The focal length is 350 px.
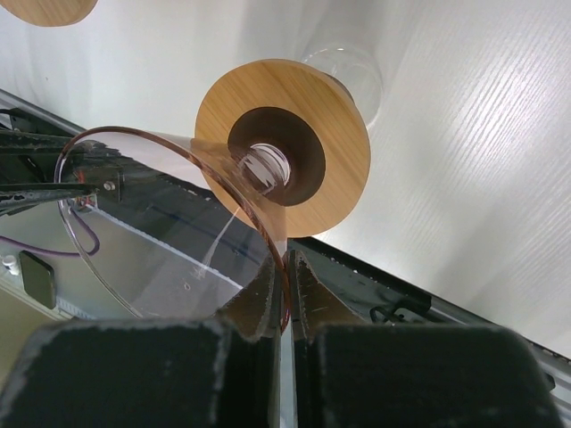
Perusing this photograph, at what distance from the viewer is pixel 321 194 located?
231 mm

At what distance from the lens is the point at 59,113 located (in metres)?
0.490

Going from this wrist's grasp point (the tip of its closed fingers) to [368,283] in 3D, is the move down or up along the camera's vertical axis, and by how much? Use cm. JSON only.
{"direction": "down", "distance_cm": 6.8}

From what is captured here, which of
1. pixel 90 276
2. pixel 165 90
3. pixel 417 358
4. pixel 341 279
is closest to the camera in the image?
pixel 417 358

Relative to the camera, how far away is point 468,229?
0.354m

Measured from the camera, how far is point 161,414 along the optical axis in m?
0.029

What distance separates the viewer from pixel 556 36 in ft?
0.832

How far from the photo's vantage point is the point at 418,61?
294 millimetres

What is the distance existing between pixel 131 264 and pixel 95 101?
0.355 metres

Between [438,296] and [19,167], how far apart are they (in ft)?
1.738

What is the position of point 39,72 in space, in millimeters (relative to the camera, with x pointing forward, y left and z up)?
(462, 335, 193)

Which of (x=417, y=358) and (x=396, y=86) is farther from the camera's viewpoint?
(x=396, y=86)

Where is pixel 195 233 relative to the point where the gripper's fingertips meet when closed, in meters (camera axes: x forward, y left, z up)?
(0.062, 0.055, 0.007)

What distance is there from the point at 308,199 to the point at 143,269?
0.111 metres

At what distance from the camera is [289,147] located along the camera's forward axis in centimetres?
22.2

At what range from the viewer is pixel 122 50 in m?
0.397

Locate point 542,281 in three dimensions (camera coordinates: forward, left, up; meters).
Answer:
(0.352, -0.259, -0.066)

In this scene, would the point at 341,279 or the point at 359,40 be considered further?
the point at 341,279

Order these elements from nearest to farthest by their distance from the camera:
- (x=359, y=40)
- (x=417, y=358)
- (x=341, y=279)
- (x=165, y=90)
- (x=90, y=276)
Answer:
(x=417, y=358), (x=359, y=40), (x=165, y=90), (x=341, y=279), (x=90, y=276)

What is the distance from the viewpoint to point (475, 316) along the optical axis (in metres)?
0.405

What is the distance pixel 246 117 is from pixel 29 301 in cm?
90.4

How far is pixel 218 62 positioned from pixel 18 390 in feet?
1.244

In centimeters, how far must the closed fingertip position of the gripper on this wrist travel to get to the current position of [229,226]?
7.5

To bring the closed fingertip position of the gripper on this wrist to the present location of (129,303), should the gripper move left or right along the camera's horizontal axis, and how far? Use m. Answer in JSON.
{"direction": "left", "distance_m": 0.085}

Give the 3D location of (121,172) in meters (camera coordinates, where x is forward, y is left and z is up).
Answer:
(0.180, 0.087, 0.023)

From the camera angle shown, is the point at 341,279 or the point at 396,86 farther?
the point at 341,279

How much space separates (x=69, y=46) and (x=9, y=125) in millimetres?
180
